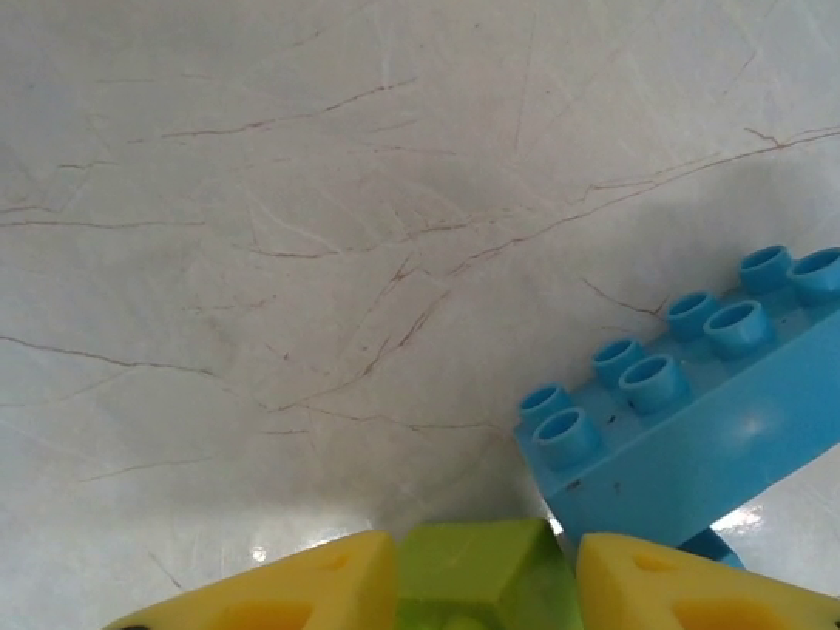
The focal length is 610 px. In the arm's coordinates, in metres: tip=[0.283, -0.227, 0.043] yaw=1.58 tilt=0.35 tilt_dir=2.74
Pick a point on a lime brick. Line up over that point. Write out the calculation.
Lime brick: pixel (480, 601)
Going straight down, the gripper lands at: (490, 563)
Offset right in the image ≈ -0.003 m
Offset up in the image ≈ -0.003 m
Image right, in the arm's axes = (cos(yaw), sin(yaw)) = (cos(1.58), sin(1.58)) = (-0.009, 1.000)
Image up, in the arm's axes = (-sin(yaw), cos(yaw)) = (-1.000, -0.009)
Move = offset right × image right + offset up × image up = -0.003 × (-0.009, 1.000) + (-0.003) × (-1.000, -0.009) = (0.003, -0.003) m
Goal = tip + move = (0.283, -0.227) + (0.003, -0.003) = (0.286, -0.230) m
Distance to move = √(0.003² + (-0.003)²) = 0.004 m
Lined up already (within 0.02 m)? 0.004 < 0.02, so yes
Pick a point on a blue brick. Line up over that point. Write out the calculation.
Blue brick: pixel (726, 386)
Going straight down, the gripper lands at: (490, 563)
Offset right in the image ≈ 0.034 m
Offset up in the image ≈ 0.028 m
Image right, in the arm's axes = (cos(yaw), sin(yaw)) = (cos(1.58), sin(1.58)) = (-0.009, 1.000)
Image up, in the arm's axes = (-sin(yaw), cos(yaw)) = (-1.000, -0.009)
Move = offset right × image right + offset up × image up = 0.034 × (-0.009, 1.000) + 0.028 × (-1.000, -0.009) = (-0.028, 0.034) m
Goal = tip + move = (0.283, -0.227) + (-0.028, 0.034) = (0.255, -0.193) m
Distance to move = √((-0.028)² + 0.034²) = 0.044 m
Lined up already (within 0.02 m)? 0.044 ≥ 0.02, so no
